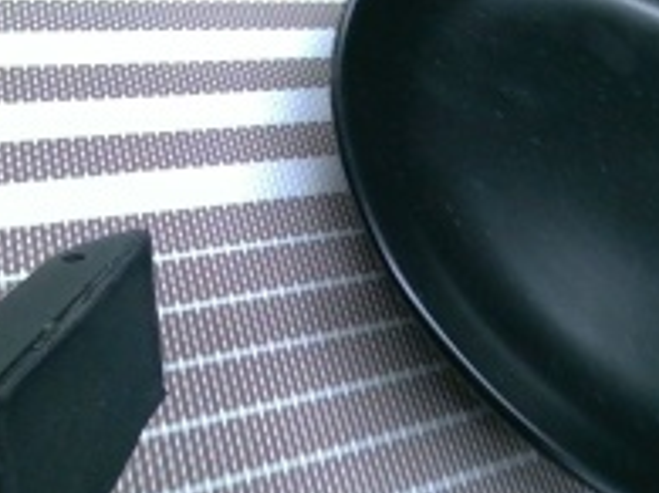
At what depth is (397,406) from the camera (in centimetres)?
16.4

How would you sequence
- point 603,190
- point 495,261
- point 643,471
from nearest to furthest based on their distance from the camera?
point 643,471 → point 495,261 → point 603,190

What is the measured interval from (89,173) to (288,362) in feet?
0.207

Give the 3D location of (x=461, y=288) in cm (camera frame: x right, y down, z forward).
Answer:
(3.2, 1.0, 17.5)

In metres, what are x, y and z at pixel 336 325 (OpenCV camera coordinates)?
(0.002, 0.018, 0.170)

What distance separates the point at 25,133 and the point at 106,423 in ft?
0.367

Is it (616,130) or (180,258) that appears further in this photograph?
(616,130)

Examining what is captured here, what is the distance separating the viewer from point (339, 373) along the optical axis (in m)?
0.165

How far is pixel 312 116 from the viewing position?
0.198 metres

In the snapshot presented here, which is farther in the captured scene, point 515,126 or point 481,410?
point 515,126

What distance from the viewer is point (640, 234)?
205mm

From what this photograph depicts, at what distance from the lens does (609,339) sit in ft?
0.607

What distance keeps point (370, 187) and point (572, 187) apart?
0.077 meters

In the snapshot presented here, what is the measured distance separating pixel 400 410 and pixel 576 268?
0.216 ft

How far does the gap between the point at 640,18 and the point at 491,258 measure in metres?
0.122

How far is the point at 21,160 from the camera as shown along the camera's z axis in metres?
0.170

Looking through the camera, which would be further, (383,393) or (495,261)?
(495,261)

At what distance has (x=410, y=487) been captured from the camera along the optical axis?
15.6cm

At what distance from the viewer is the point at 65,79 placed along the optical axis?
184 mm

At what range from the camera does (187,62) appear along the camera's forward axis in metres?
0.196

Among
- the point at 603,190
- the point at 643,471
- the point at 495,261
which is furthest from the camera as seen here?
the point at 603,190

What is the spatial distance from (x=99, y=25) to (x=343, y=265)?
0.090m

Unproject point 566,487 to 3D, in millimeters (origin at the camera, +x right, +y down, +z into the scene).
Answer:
(54, 55, 165)
